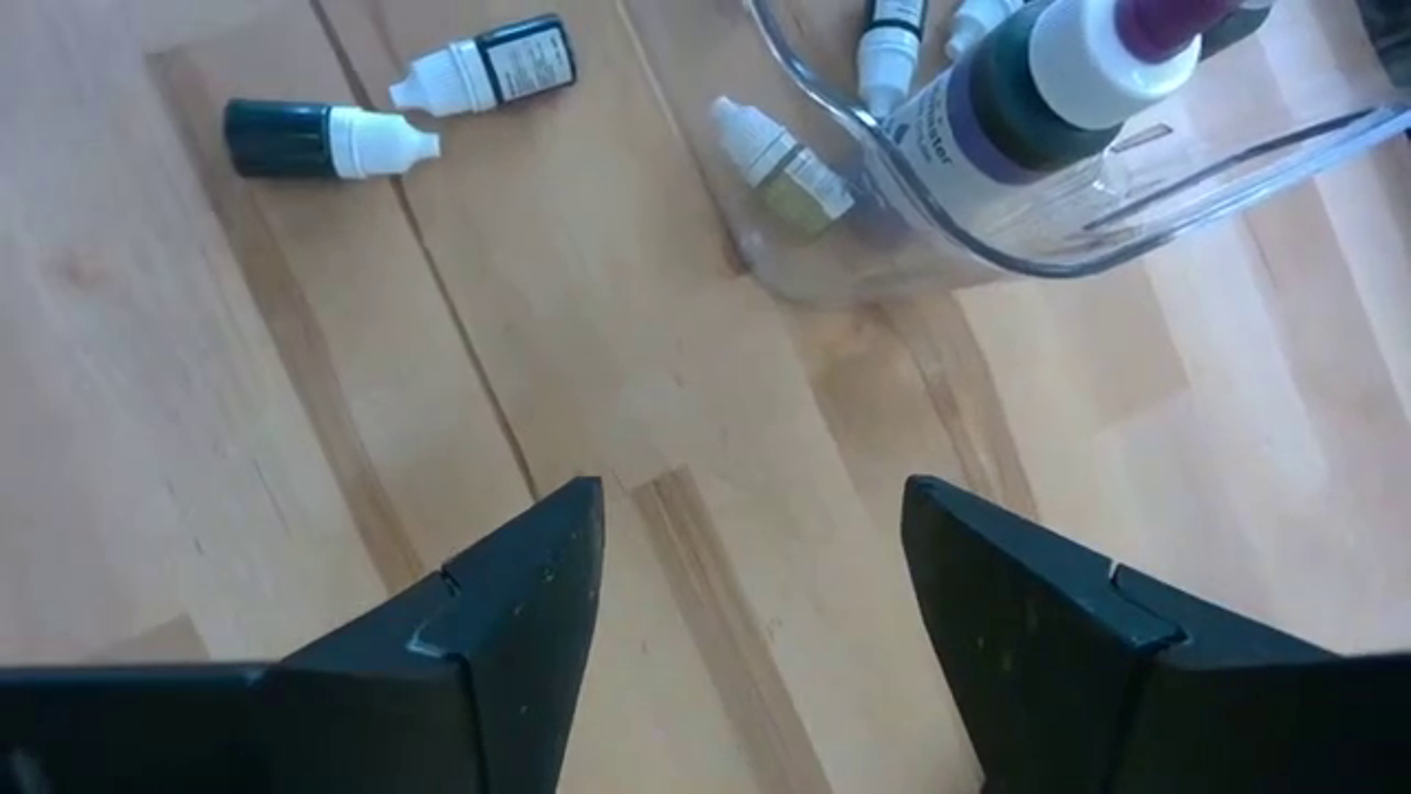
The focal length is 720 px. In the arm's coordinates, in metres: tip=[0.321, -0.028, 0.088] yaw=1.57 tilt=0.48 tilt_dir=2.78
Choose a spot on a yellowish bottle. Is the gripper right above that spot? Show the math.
Yellowish bottle: pixel (777, 168)
Spot straight below the gripper: (677, 490)
Gap right in the picture ≈ 0.025 m
Gap up in the picture ≈ 0.090 m
Picture right, in the arm's axes = (cos(yaw), sin(yaw)) = (cos(1.57), sin(1.57)) = (0.001, 1.000)
Picture up, in the arm's axes = (-sin(yaw), cos(yaw)) = (-1.000, 0.001)
Move = gap right × picture right + gap up × picture up = 0.025 × (0.001, 1.000) + 0.090 × (-1.000, 0.001) = (-0.090, 0.025) m
Goal = tip + move = (0.321, -0.028) + (-0.090, 0.025) = (0.231, -0.003) m
Distance to move = √((-0.090)² + 0.025²) = 0.093 m
Lined up (within 0.02 m)? 0.093 ≥ 0.02, so no
